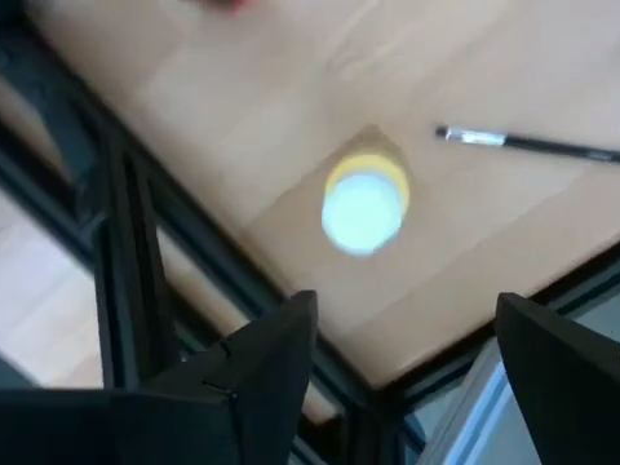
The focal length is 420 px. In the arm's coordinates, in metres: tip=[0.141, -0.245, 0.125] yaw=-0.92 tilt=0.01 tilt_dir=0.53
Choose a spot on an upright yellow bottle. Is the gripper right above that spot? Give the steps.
Upright yellow bottle: at (366, 208)
Going straight down, the gripper lands at: (385, 189)
Error right in the picture ≈ -0.010 m
Error up in the picture ≈ 0.016 m (as if seen from straight overhead; perspective puts the point's pixel below the landing spot)
Picture right, in the arm's axes = (cos(yaw), sin(yaw)) = (cos(-0.92), sin(-0.92)) = (0.606, -0.796)
Picture up, in the arm's axes = (-sin(yaw), cos(yaw)) = (0.796, 0.606)
Move = error right × picture right + error up × picture up = -0.010 × (0.606, -0.796) + 0.016 × (0.796, 0.606) = (0.007, 0.018) m
New position = tip + move = (0.141, -0.245) + (0.007, 0.018) = (0.148, -0.227) m
Distance to move = √(0.007² + 0.018²) = 0.019 m
Lined up (within 0.02 m)? 0.019 < 0.02, so yes
